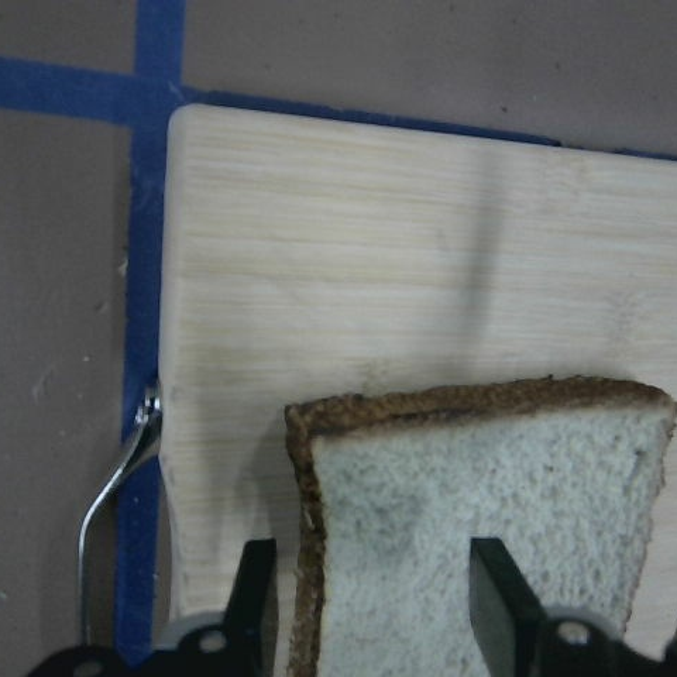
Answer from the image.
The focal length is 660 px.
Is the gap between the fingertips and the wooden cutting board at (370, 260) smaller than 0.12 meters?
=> yes
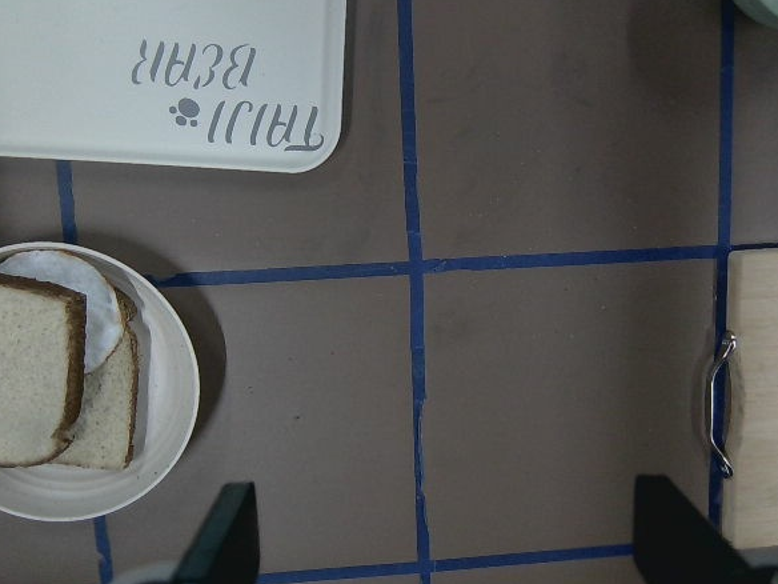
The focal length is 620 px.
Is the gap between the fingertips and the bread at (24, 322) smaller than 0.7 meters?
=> yes
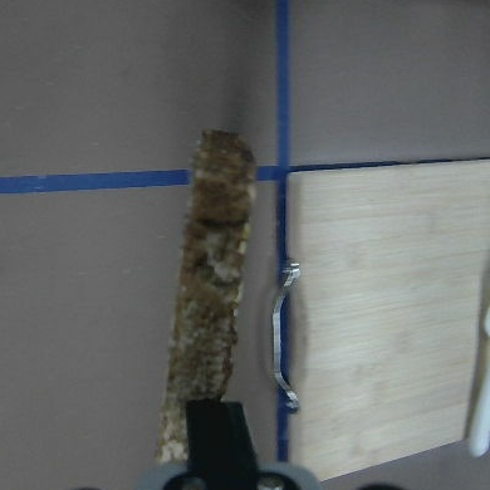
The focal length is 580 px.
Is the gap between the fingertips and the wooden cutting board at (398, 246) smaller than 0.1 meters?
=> no
